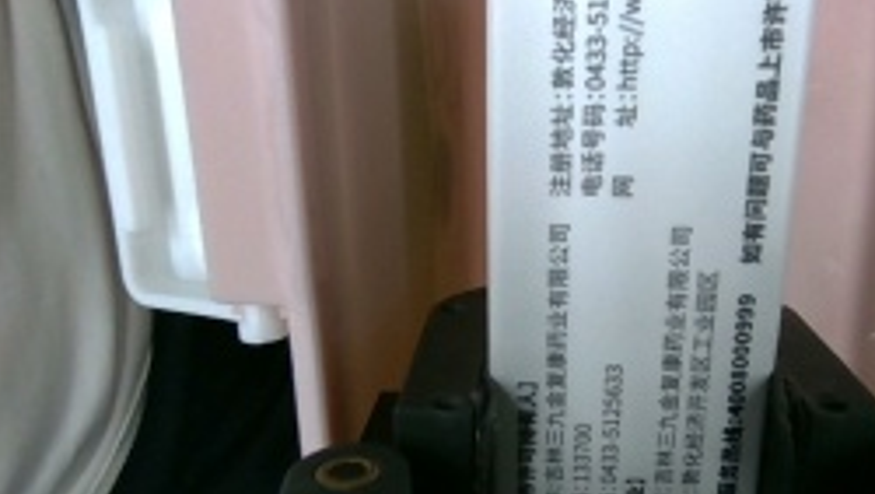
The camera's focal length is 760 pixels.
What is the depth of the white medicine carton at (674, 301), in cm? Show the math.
True size ≈ 3.1 cm
Opposite edges: (488, 301), (782, 301)
Size in pixels = 782 - 488 = 294 px
Depth = focal length × true size / size in pixels = 760 × 3.1 / 294 = 8.0 cm
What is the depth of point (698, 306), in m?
0.081
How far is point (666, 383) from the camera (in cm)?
8.3
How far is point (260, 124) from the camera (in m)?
0.073
